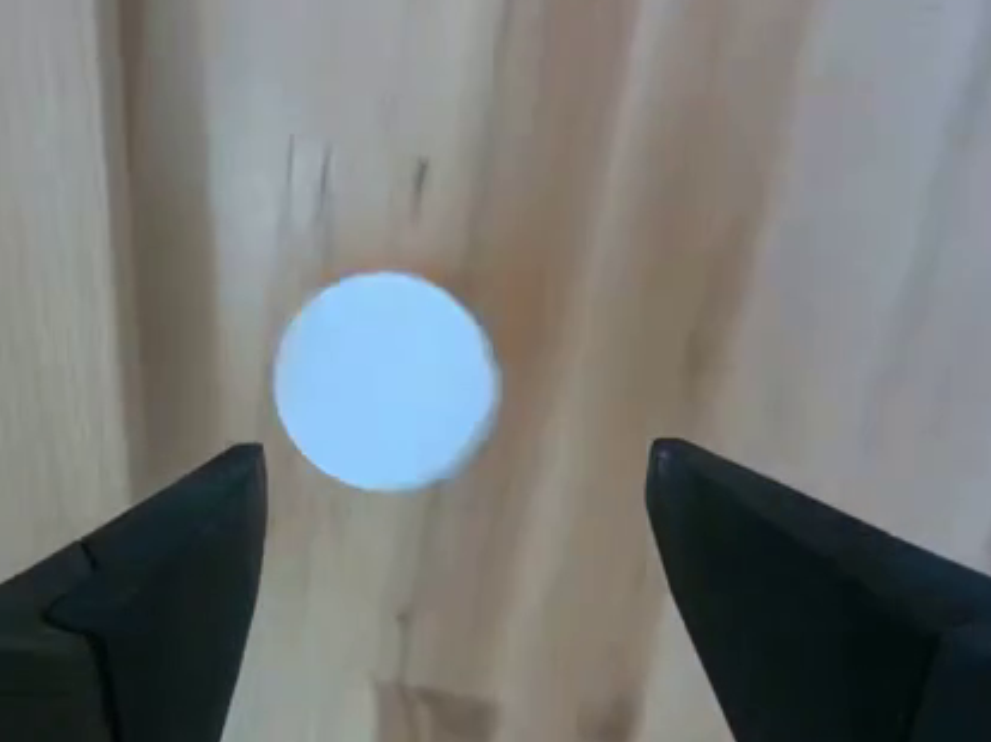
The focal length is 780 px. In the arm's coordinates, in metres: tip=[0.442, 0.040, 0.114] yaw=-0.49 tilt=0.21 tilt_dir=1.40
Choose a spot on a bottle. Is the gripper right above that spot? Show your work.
Bottle: at (384, 379)
Going straight down, the gripper lands at: (453, 401)
Error right in the image ≈ -0.014 m
Error up in the image ≈ 0.004 m
Image right, in the arm's axes = (cos(yaw), sin(yaw)) = (cos(-0.49), sin(-0.49)) = (0.882, -0.471)
Image up, in the arm's axes = (-sin(yaw), cos(yaw)) = (0.471, 0.882)
Move = error right × image right + error up × image up = -0.014 × (0.882, -0.471) + 0.004 × (0.471, 0.882) = (-0.010, 0.010) m
New position = tip + move = (0.442, 0.040) + (-0.010, 0.010) = (0.432, 0.050) m
Length of the move = √((-0.010)² + 0.010²) = 0.014 m
Lined up (within 0.02 m)? 0.014 < 0.02, so yes
